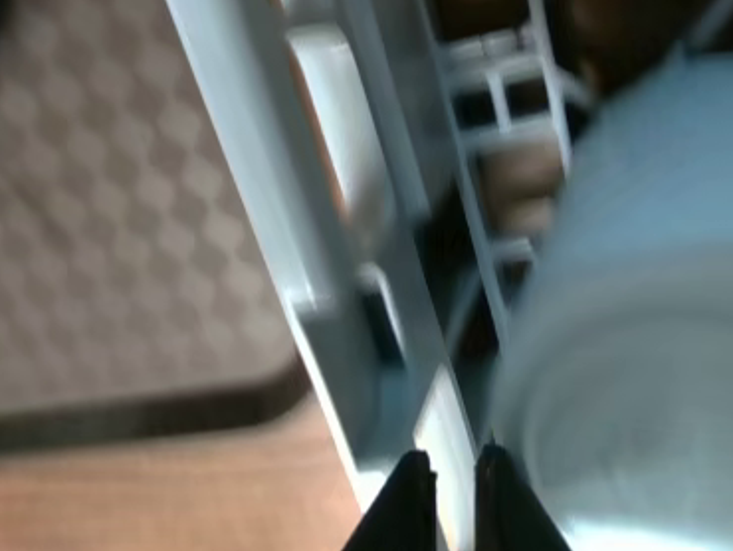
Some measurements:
**Question:** Test item: indicate whether the dishwasher rack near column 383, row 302 is located left or right of the gripper. Answer in a sentence.
**Answer:** Relative to the end effector, the dishwasher rack falls on the left.

**Question:** After going 1 centimeter forward, am I still short of the dishwasher rack?
**Answer:** yes

**Question:** How far is the dishwasher rack from the tool's pointing line, up or down, in the wrist camera image? Answer in a sentence.
**Answer:** In the gripper frame, the vertical correction needed to align with the dishwasher rack is 1.6 centimeters up.

